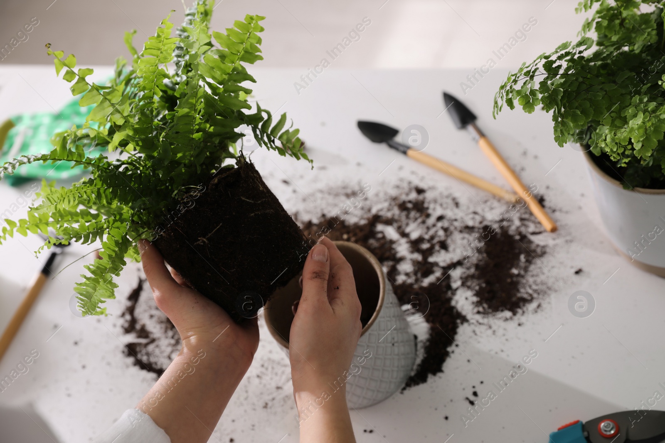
Input: please estimate depth for the small garden trowel at (429, 160)
Give it in millimeters. No need to be exact.
Output: 726
Input: How much farther off is the surface at (519, 237) than the pot rim at (380, 293), in millimeters? No need to be exact.
Output: 116
Input: From this vantage point, how far off is the wooden tool handle at (462, 175), in millimeters? No need to be exact.
Output: 709
Input: Tell me whether the surface at (589, 299) is closer to the camera than the surface at (648, 37). Answer yes or no.
Output: no
Input: please estimate depth for the white ceramic pot on side at (376, 333)
Give it in millimeters. No need to be exact.
Output: 557
Input: Guess how far the surface at (338, 91) is from the lens. Give it in millimeters. No need to be exact.
Output: 814
